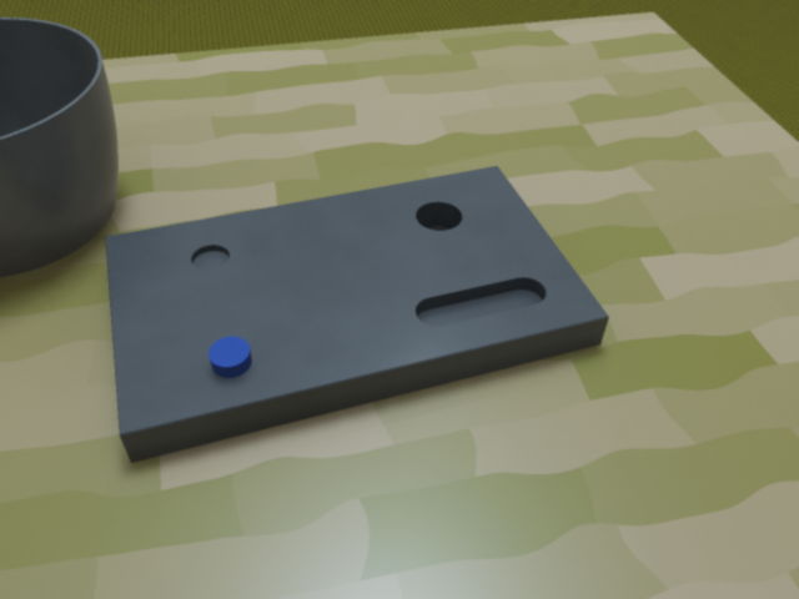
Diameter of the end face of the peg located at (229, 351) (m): 0.016
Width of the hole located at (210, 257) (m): 0.018
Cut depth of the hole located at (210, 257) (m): 0.004
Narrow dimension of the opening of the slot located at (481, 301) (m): 0.018
